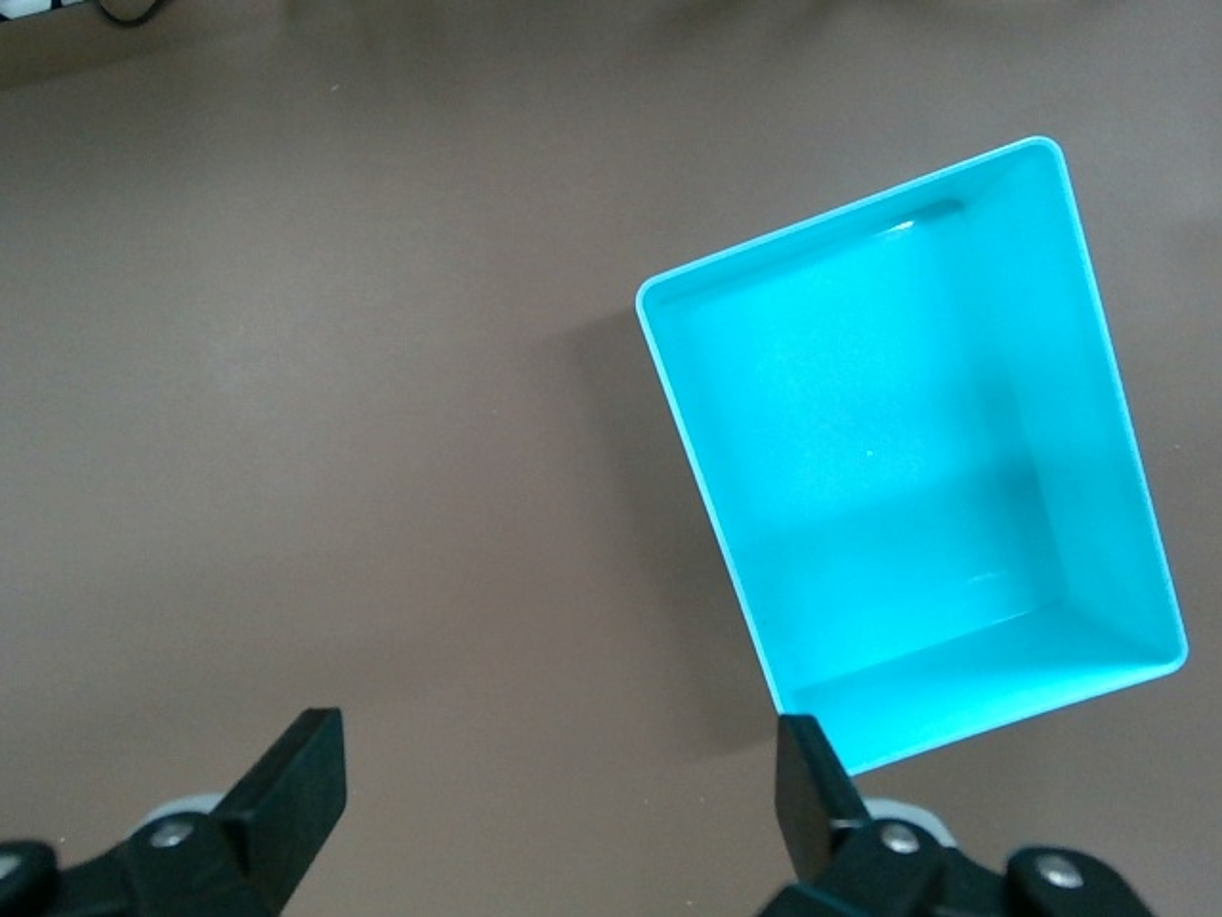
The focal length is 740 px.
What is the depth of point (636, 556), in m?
0.531
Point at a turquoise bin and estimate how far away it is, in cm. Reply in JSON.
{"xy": [917, 480], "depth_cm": 51.8}
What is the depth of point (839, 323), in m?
0.504
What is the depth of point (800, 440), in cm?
51.6
